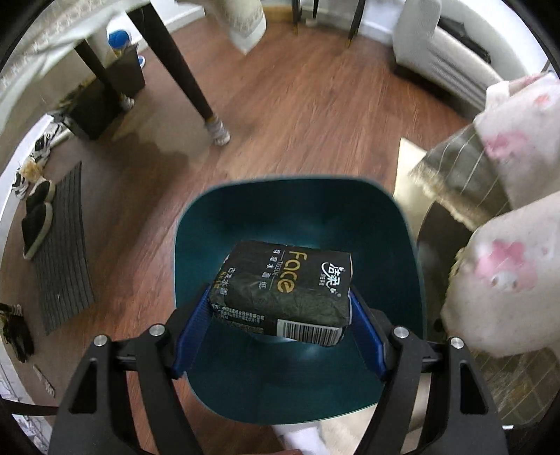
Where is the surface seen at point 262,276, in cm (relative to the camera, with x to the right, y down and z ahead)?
(-0.8, 2.3, 10.9)

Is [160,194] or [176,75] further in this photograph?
[160,194]

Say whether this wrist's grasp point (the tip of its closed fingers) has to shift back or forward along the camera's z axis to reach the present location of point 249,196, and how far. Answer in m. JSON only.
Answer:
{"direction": "forward", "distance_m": 0.088}

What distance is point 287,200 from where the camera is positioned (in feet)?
0.776

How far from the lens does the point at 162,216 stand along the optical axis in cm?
48.3

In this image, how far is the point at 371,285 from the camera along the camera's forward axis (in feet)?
0.847

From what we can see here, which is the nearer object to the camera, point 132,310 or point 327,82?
point 132,310

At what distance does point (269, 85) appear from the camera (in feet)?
2.079

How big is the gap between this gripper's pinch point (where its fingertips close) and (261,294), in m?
0.033

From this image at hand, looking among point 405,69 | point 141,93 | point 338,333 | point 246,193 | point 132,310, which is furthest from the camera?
point 405,69

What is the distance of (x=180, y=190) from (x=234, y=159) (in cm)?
16.2

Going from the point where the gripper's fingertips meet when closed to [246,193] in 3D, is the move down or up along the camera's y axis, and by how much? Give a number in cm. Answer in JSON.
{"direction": "up", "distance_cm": 7.4}

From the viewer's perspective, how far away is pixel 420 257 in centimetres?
32.8

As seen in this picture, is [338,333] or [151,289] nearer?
[338,333]

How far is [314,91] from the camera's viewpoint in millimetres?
628

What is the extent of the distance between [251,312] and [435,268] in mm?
381

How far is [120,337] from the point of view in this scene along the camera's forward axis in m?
0.387

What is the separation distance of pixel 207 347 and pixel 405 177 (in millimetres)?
616

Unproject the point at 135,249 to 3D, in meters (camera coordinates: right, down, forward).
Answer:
(-0.361, 0.043, 0.457)

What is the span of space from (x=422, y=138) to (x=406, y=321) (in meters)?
0.699

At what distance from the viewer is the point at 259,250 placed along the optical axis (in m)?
0.126

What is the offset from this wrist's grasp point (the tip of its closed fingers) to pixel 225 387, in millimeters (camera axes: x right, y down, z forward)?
(-54, 125, 44)

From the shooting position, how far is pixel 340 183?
0.673ft

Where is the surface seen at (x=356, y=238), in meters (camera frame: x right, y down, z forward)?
(0.110, 0.008, 0.290)

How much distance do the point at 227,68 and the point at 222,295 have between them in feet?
3.047

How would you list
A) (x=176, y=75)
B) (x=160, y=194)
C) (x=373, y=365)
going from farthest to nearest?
1. (x=160, y=194)
2. (x=176, y=75)
3. (x=373, y=365)

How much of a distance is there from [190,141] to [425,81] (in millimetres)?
1171
